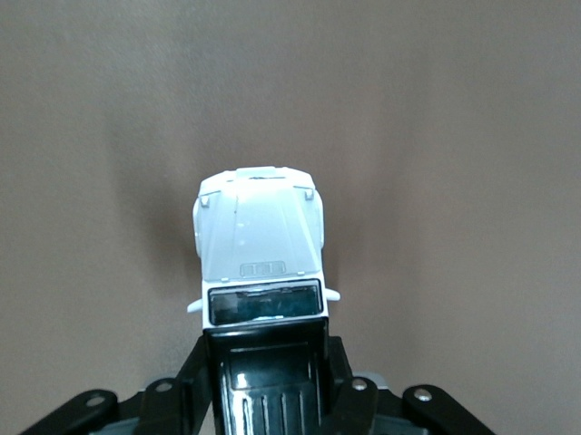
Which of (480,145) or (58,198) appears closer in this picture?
(58,198)

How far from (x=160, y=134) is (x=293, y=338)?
0.102 metres

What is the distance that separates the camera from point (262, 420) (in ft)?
0.397

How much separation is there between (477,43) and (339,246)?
117 millimetres

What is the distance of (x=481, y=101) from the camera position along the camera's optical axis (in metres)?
0.171

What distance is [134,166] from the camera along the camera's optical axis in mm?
153

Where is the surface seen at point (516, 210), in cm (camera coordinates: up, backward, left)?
(0.6, -18.4, -11.8)

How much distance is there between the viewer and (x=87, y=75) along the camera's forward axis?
145 millimetres

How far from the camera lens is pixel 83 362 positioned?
0.540 feet

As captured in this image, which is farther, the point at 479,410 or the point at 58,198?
the point at 479,410

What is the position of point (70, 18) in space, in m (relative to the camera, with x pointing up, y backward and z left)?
(0.082, -0.140, 0.090)

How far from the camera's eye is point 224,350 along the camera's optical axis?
0.395 ft

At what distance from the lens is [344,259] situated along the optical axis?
6.89 inches

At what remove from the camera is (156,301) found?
165mm

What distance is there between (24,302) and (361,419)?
15.3cm

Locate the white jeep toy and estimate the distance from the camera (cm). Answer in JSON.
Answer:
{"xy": [260, 263], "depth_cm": 12.8}

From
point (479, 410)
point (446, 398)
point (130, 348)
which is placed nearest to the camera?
point (446, 398)

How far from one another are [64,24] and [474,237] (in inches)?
8.31
